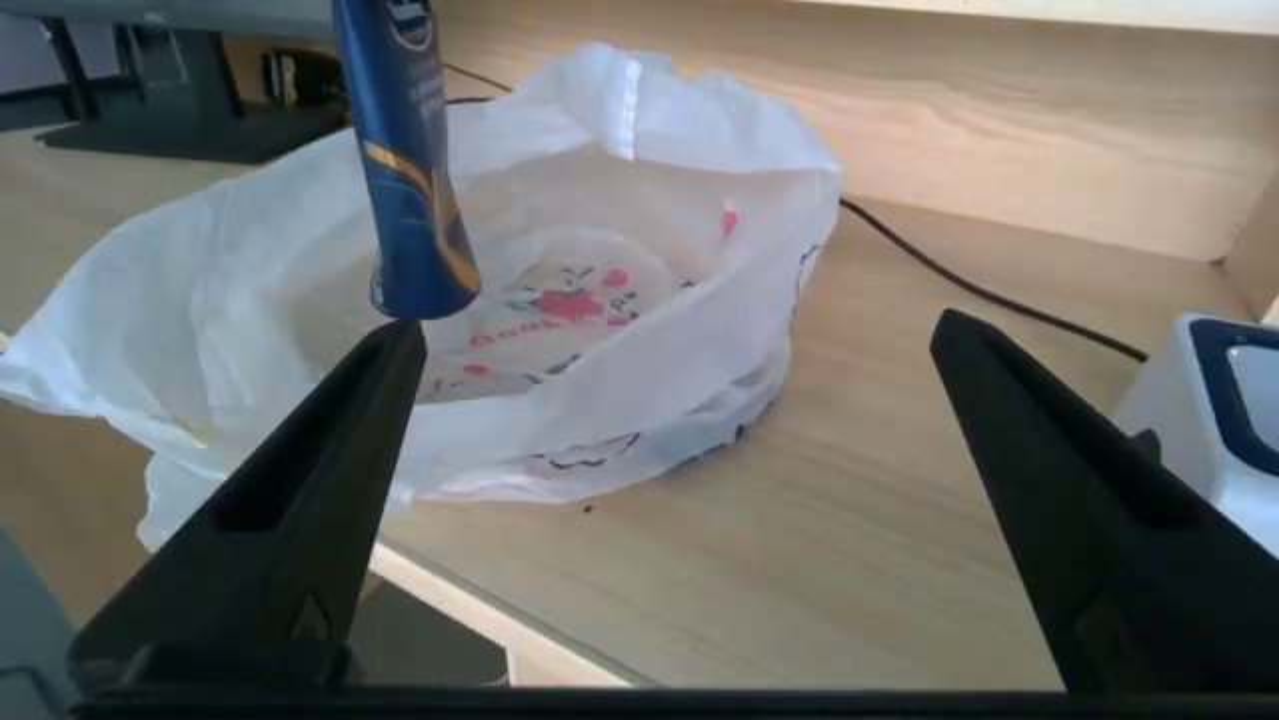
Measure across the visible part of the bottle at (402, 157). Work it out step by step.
True size ~ 3.0 cm
Opposite edges: (361, 163), (446, 151)
Apparent size = sqrt((446 - 361)**2 + (163 - 151)**2) = 86 px
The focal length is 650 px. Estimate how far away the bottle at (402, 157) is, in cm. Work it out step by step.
Distance = focal length * true size / apparent size = 650 * 3.0 / 86 = 22.7 cm
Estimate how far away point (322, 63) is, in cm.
74.2
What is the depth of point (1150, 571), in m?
0.070
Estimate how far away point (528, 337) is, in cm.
28.4
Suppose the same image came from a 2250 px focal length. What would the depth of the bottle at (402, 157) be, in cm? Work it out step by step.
Distance = focal length * true size / apparent size = 2250 * 3.0 / 86 = 78.5 cm
